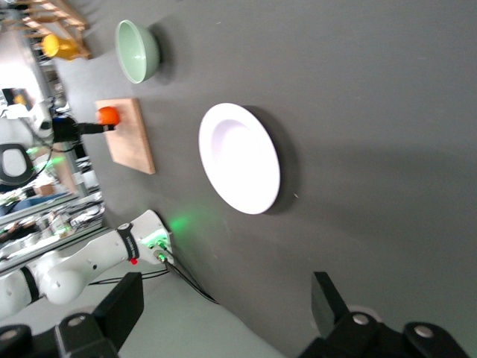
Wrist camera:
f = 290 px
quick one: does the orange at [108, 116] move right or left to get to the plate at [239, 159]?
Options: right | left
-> right
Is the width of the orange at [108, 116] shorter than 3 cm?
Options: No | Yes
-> No
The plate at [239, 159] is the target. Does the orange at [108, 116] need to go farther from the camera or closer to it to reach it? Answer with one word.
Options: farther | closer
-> closer
